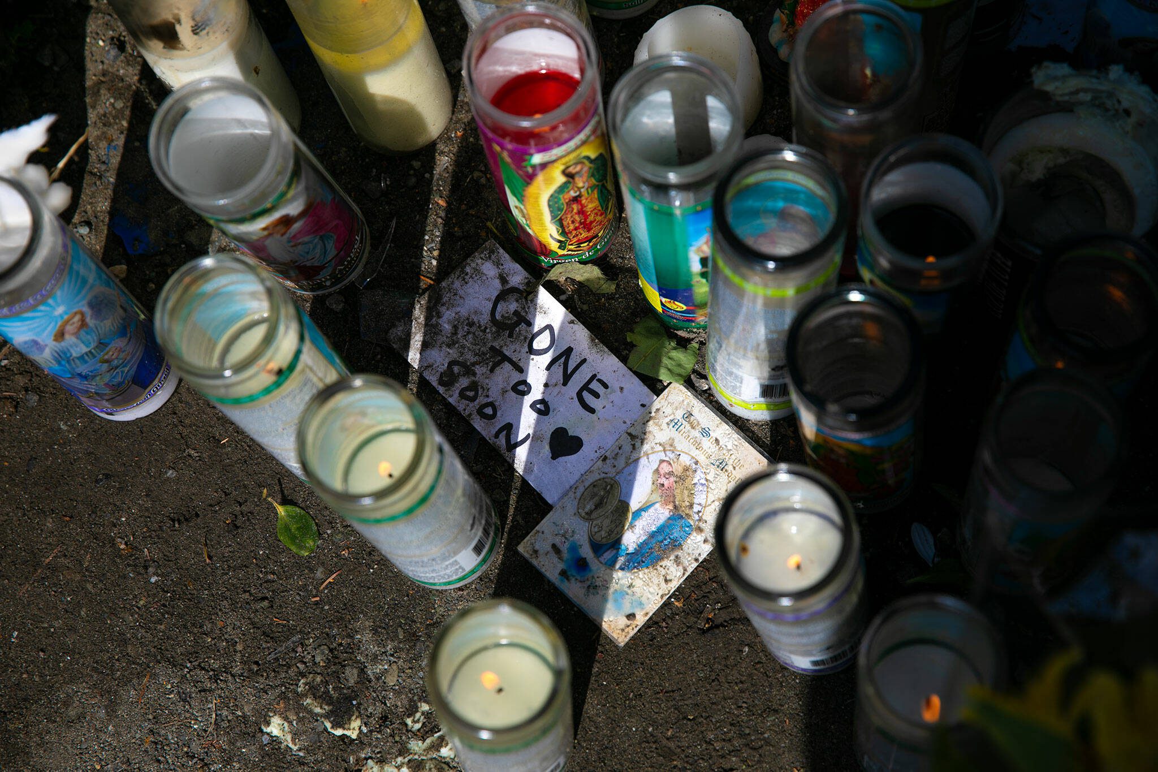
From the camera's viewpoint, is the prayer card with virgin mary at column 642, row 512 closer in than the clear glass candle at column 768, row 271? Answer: no
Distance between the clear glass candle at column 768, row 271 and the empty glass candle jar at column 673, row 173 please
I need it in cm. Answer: approx. 7.0 centimeters
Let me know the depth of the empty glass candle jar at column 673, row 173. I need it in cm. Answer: approx. 66.8 centimeters
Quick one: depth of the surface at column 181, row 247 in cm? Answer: approx. 86.9 centimeters
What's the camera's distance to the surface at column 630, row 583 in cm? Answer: approx. 76.3 centimeters
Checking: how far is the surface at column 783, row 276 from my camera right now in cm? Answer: approx. 64.8 centimeters
